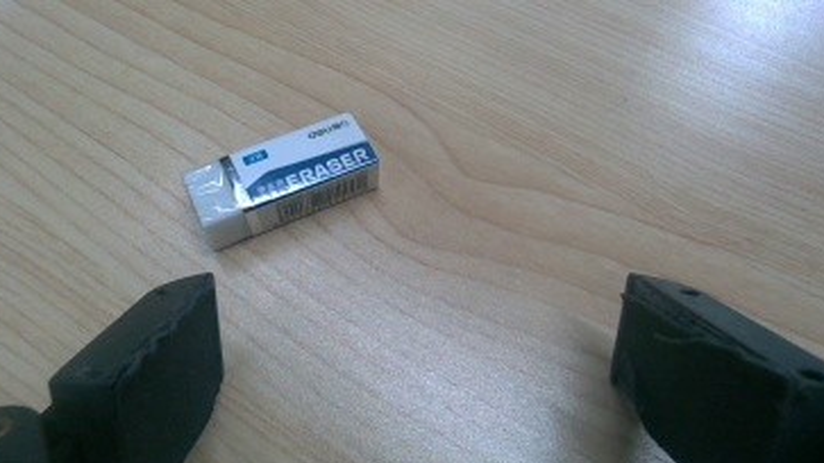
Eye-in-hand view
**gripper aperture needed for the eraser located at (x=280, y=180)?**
19 mm

